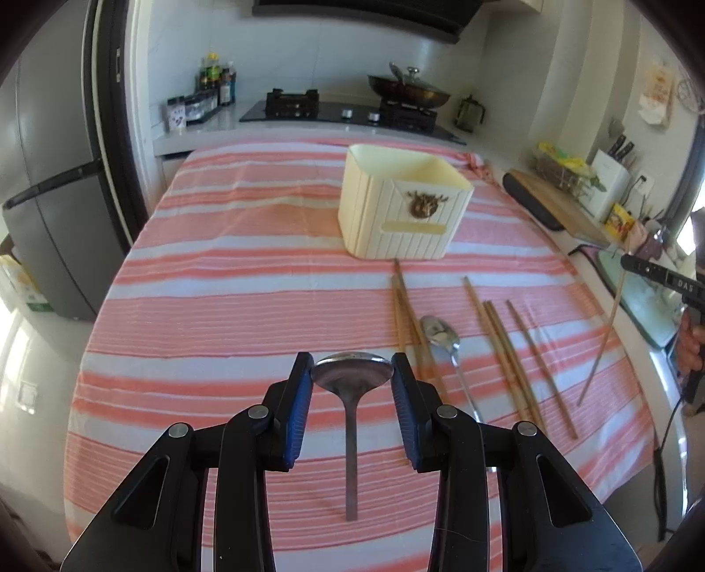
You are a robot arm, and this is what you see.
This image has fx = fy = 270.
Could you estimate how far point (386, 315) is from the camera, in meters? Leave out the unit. 0.313
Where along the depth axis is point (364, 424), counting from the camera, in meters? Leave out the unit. 0.225
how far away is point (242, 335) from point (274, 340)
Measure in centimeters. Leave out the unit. 3.6
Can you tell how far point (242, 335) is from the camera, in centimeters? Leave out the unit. 26.7
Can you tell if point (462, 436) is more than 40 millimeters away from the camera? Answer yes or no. yes
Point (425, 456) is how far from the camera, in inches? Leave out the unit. 2.4
